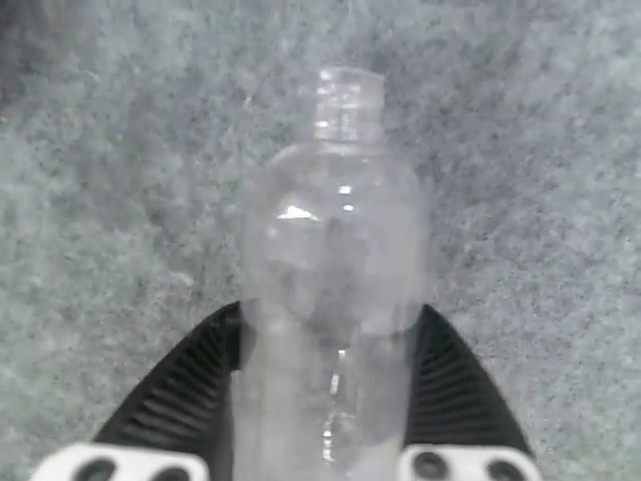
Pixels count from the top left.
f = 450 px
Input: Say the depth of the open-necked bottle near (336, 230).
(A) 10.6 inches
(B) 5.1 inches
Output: (B)
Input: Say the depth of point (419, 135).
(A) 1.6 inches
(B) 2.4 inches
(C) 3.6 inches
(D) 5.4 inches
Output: (D)
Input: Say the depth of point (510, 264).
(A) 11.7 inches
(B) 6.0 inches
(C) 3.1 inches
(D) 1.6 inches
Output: (B)
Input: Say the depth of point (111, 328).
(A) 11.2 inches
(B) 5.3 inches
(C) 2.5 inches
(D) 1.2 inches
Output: (B)
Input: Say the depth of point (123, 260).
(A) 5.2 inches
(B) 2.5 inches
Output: (A)
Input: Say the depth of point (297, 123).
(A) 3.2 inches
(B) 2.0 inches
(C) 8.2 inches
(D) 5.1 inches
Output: (D)
